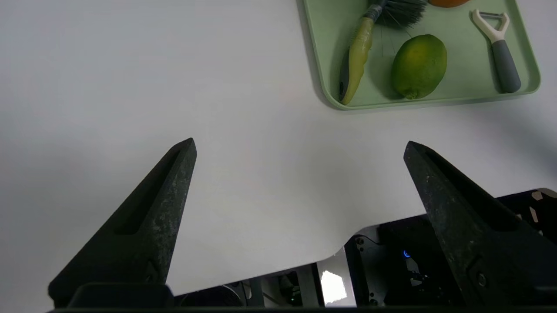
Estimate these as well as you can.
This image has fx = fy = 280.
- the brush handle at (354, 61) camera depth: 34 cm
